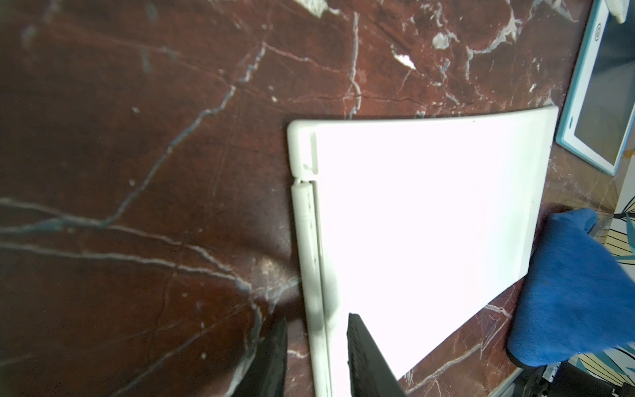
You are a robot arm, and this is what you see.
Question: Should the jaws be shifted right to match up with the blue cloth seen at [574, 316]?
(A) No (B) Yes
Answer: (B)

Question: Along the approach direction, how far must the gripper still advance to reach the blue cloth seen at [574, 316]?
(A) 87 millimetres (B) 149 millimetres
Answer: (A)

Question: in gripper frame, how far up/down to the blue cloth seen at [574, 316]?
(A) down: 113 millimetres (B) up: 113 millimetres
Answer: (A)

